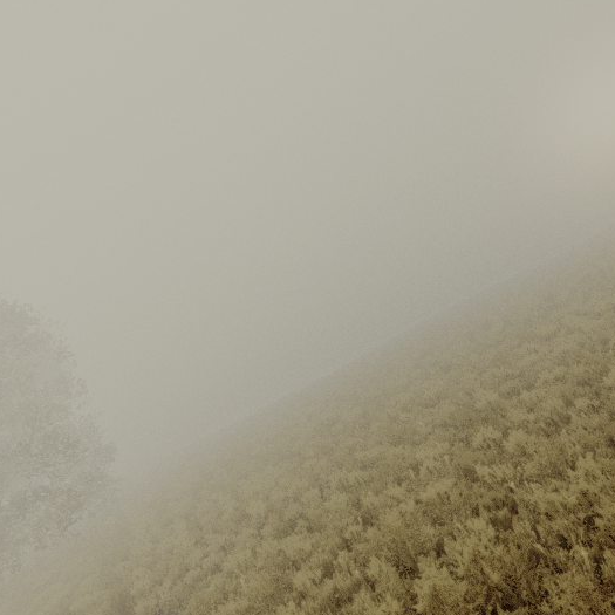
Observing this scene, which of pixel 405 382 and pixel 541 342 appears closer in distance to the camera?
pixel 541 342

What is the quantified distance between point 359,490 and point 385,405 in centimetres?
619

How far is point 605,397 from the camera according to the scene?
726 centimetres

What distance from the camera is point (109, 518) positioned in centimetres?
2326

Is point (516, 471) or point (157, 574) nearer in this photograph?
point (516, 471)

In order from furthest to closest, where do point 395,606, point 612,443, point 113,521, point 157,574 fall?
point 113,521
point 157,574
point 612,443
point 395,606

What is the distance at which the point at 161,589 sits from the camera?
30.4 feet

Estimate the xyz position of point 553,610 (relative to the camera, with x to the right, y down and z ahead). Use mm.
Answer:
(2660, 3300, 4214)

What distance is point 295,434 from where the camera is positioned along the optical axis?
19.8 m

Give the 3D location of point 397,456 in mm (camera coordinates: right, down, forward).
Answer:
(2185, 3653, 9304)

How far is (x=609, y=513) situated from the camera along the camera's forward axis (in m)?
4.33

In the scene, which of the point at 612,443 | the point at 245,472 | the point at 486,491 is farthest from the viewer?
the point at 245,472

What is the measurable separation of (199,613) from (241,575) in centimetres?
99

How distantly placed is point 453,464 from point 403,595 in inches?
126

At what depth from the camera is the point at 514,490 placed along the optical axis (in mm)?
6197

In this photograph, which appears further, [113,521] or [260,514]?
[113,521]

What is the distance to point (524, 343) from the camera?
1417 centimetres

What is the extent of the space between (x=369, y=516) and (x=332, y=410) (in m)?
14.6

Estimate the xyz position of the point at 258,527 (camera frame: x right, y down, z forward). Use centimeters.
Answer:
(-139, 612, 1041)

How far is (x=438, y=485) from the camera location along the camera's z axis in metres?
6.82
